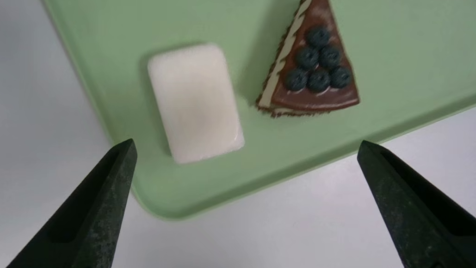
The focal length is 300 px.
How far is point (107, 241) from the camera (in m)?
0.09
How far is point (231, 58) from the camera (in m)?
0.25
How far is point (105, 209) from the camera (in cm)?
8.9
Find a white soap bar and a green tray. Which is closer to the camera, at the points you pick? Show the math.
White soap bar: at (188, 70), depth ≈ 22.3 cm
Green tray: at (432, 41), depth ≈ 25.9 cm
Compare the depths: 22.3 < 25.9
Closer: white soap bar
